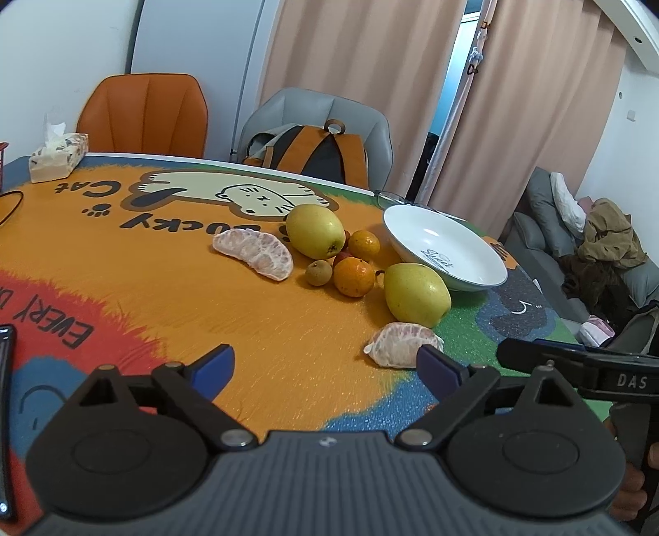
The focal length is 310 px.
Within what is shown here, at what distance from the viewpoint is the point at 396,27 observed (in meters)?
1.17

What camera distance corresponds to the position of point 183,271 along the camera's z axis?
286 mm

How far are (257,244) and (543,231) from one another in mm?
2158

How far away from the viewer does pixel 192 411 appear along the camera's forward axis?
6.7 centimetres

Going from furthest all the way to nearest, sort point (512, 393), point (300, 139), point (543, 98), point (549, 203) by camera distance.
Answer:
point (549, 203) > point (543, 98) > point (300, 139) > point (512, 393)

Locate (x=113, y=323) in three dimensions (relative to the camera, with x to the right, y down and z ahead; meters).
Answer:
(-0.179, 0.041, 0.210)

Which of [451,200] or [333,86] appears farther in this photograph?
[451,200]

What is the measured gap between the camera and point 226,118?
1.00m

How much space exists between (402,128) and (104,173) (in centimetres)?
152.3

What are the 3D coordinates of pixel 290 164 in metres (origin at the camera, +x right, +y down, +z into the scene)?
(-0.094, -0.293, 0.773)

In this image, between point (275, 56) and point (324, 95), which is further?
point (275, 56)

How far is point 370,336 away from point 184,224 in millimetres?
260

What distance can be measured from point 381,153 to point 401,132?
0.85 meters

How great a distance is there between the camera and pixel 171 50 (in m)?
0.79

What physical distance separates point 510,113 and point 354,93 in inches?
38.95

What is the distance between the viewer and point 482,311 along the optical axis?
370 millimetres

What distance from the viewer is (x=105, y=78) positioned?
0.70 meters

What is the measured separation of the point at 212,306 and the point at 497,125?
1918 mm

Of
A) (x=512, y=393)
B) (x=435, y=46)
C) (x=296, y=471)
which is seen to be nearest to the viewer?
(x=296, y=471)

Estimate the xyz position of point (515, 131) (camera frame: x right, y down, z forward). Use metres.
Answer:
(1.198, -0.912, 1.518)

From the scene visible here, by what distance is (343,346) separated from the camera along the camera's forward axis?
265 mm

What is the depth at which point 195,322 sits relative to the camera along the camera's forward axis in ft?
0.79
